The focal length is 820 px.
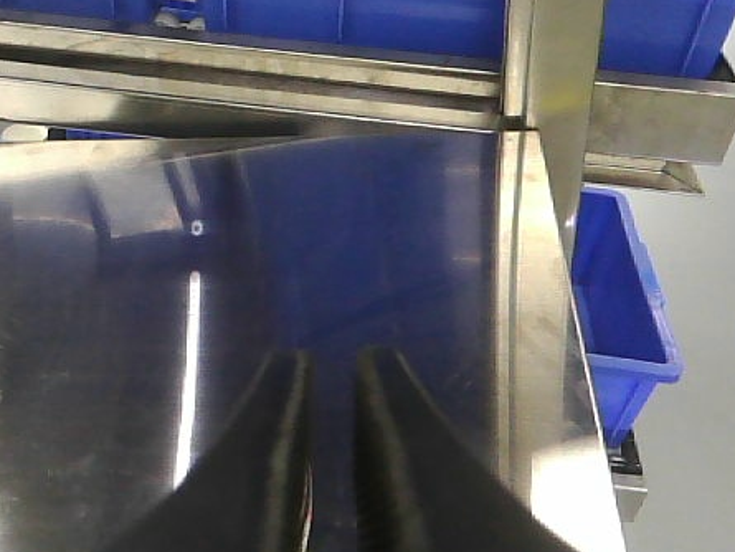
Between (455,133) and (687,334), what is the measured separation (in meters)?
1.035

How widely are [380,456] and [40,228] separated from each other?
1.701 feet

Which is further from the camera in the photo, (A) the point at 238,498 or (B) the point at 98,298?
(B) the point at 98,298

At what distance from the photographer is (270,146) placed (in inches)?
24.67

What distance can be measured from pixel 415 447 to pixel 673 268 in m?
1.595

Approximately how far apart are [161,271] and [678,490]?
1018mm

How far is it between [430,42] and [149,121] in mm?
246

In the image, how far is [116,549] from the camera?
0.070 metres

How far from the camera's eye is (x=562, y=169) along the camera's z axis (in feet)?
2.113

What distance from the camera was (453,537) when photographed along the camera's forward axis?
0.100 m

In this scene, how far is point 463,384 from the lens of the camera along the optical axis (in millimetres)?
446

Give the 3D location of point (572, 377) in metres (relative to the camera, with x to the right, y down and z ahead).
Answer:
(0.108, 0.053, 0.446)

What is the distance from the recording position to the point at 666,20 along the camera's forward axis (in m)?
0.653

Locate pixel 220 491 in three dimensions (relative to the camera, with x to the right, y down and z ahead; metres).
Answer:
(-0.017, 0.024, 0.094)

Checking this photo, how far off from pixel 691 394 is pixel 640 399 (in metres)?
0.435

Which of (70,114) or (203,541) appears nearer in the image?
(203,541)

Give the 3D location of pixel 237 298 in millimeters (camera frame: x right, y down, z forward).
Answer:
(-80, 14, 499)

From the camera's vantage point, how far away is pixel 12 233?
0.553 metres

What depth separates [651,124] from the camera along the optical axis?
0.667 metres

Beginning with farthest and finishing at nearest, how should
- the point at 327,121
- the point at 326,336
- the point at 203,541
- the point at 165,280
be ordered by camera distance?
the point at 327,121 > the point at 165,280 > the point at 326,336 > the point at 203,541

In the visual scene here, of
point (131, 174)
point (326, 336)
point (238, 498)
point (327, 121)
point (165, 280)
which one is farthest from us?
point (327, 121)

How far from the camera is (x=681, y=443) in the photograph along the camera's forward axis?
52.68 inches
